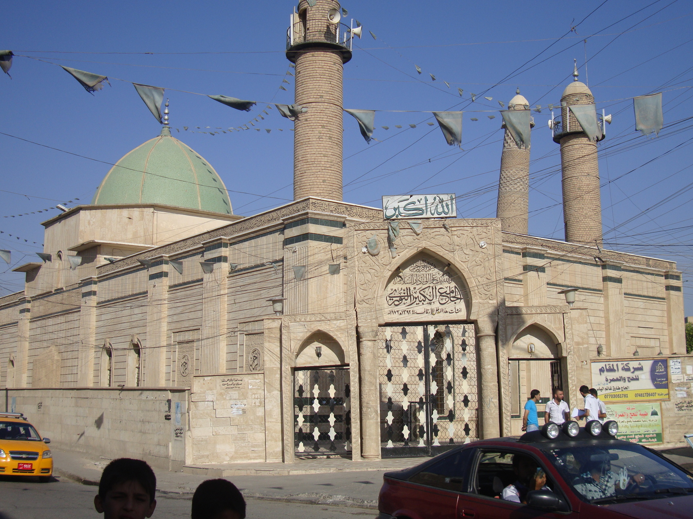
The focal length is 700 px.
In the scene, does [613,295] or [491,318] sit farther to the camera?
[613,295]

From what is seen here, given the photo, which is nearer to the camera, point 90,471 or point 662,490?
point 662,490

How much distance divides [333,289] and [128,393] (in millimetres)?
6926

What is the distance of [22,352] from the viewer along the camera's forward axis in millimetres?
42425

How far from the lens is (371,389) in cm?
1573

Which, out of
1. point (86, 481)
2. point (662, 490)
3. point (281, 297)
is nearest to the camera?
point (662, 490)

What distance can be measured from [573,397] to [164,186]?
1079 inches

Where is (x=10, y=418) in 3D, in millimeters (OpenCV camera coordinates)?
(-7666, 3643, 16206)

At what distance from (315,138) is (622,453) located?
20.5m

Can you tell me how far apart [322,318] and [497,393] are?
4366mm

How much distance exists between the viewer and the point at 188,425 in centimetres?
1613

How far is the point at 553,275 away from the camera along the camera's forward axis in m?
30.6

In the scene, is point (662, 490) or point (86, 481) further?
point (86, 481)

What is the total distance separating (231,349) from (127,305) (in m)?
9.39

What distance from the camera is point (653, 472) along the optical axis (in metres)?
5.17

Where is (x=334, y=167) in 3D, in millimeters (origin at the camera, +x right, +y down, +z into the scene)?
(-414, -3247, 24749)

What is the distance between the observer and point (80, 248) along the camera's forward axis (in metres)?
36.8

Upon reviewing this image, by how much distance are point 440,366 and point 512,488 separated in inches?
715

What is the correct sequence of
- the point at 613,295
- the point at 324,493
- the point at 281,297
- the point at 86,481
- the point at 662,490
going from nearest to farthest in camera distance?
1. the point at 662,490
2. the point at 324,493
3. the point at 86,481
4. the point at 281,297
5. the point at 613,295

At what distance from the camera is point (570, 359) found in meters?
16.0

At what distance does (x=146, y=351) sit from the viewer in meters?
30.7

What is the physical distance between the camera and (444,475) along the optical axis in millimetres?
5876

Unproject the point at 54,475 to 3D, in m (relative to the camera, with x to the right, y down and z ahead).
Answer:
(-7.09, 5.25, 17.22)
